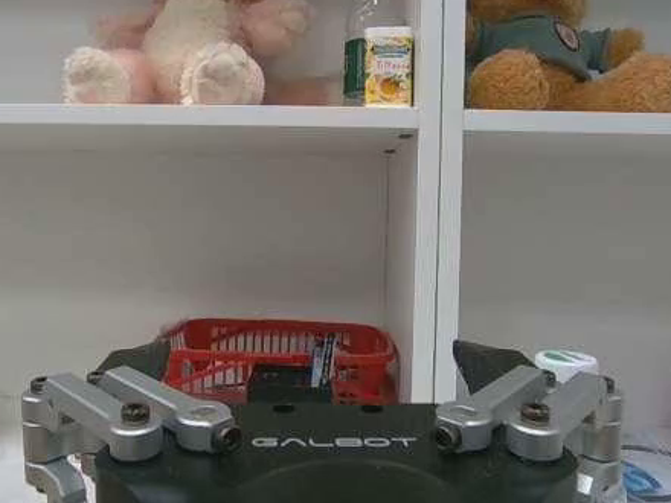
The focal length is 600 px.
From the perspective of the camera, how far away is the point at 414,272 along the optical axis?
1.752 feet

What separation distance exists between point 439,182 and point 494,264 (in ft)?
0.924

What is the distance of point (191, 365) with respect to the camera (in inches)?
23.11

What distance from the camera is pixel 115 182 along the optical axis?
745mm

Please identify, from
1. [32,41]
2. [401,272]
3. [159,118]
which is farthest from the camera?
[32,41]

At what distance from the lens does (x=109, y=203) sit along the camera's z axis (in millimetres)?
747

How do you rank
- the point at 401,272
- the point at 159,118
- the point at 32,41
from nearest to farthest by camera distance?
the point at 159,118, the point at 401,272, the point at 32,41

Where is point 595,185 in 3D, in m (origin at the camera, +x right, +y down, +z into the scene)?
(0.320, -0.083, 0.761)

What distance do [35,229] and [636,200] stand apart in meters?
0.763

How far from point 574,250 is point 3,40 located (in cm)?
78.1

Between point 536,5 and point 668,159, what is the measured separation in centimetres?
24.3

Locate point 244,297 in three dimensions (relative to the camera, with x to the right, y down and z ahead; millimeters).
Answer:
(-117, 59, 760)

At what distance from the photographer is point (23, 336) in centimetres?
75.7

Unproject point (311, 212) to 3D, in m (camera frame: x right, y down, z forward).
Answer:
(-0.031, -0.050, 0.755)

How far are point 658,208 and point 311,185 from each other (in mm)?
428

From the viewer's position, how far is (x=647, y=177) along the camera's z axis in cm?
76.2

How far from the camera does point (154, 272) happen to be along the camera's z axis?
0.755 meters

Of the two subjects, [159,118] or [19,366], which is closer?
[159,118]

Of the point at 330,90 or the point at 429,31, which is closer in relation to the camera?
the point at 429,31

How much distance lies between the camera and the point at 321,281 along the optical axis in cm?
76.2

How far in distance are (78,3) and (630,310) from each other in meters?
0.802

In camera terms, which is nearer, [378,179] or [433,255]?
[433,255]

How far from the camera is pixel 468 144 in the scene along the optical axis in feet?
1.998
